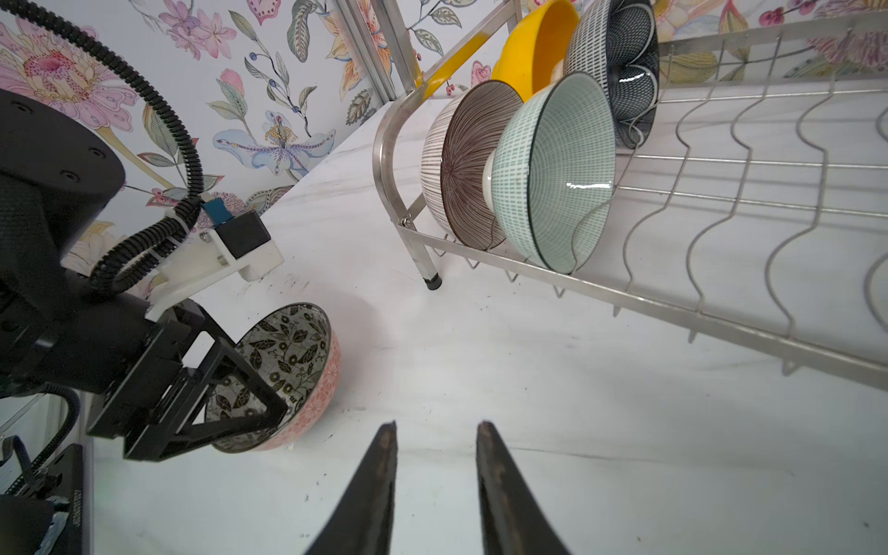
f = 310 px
To centre the dish rack at (772, 232) in the frame, would a left or right pan of the camera help?
Right.
Pulling the dish rack at (772, 232) to centre it in the picture: is the trailing edge its left or right side?
Right.
